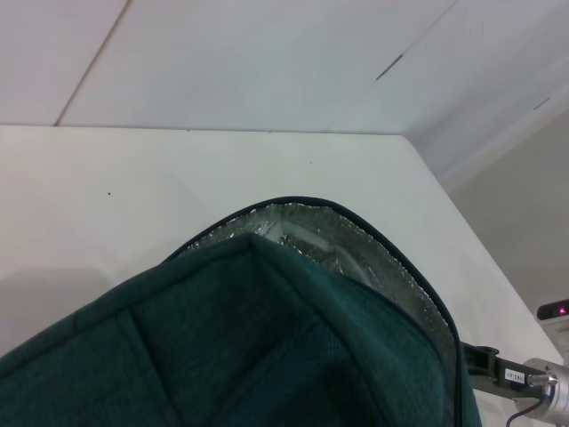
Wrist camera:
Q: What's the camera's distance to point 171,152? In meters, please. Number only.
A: 0.520
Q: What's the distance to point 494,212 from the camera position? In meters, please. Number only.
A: 1.508
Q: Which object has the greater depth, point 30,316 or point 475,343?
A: point 475,343
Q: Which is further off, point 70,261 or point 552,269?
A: point 552,269
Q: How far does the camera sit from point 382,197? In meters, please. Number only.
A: 0.760
